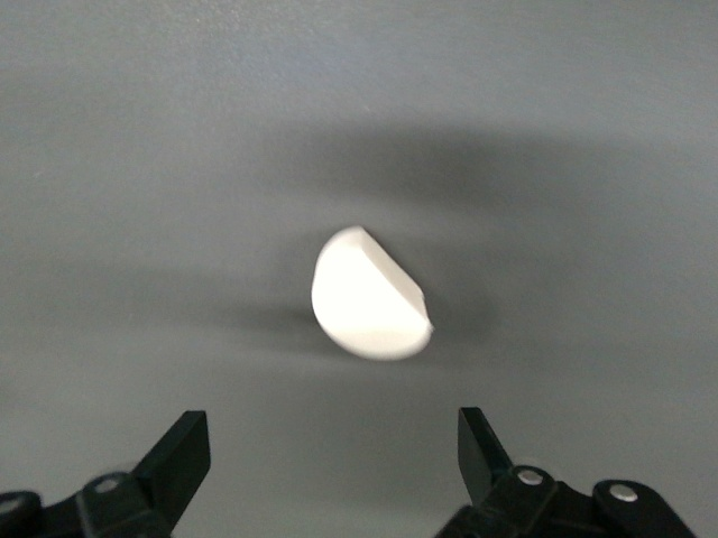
[request] I need the distance between the fingertips and the bun at pixel (370, 297). [millimeters]
[reply] About 66 mm.
